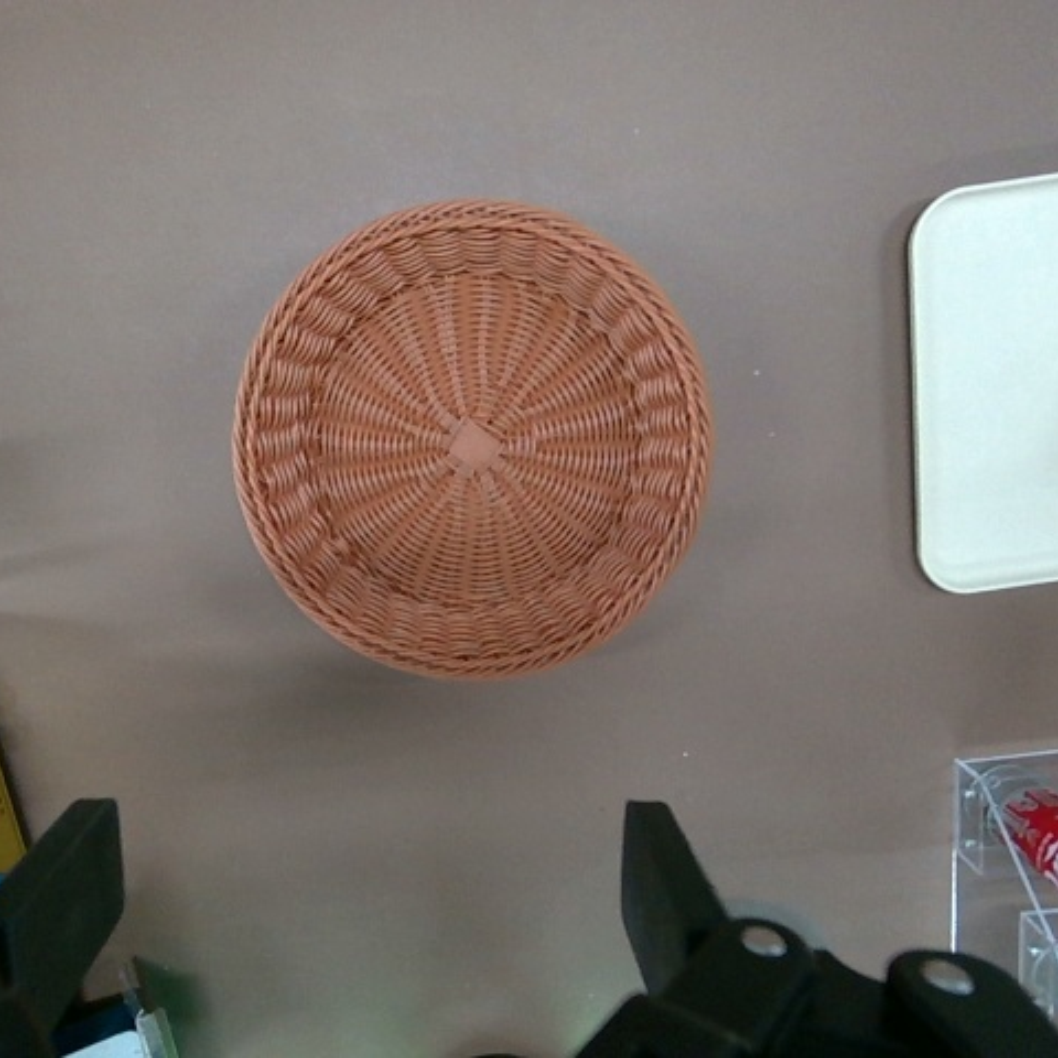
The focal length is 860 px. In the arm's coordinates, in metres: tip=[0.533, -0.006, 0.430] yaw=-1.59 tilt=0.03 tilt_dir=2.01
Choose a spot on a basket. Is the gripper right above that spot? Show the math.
Basket: at (472, 437)
Spot straight below the gripper: (438, 507)
Error right in the picture ≈ 0.024 m
Error up in the picture ≈ 0.045 m
Picture right, in the arm's axes = (cos(yaw), sin(yaw)) = (cos(-1.59), sin(-1.59)) = (-0.019, -1.000)
Picture up, in the arm's axes = (-sin(yaw), cos(yaw)) = (1.000, -0.019)
Move = error right × picture right + error up × picture up = 0.024 × (-0.019, -1.000) + 0.045 × (1.000, -0.019) = (0.045, -0.025) m
New position = tip + move = (0.533, -0.006) + (0.045, -0.025) = (0.578, -0.031) m
Length of the move = √(0.045² + (-0.025)²) = 0.051 m
Lined up (within 0.02 m)? 0.051 ≥ 0.02, so no
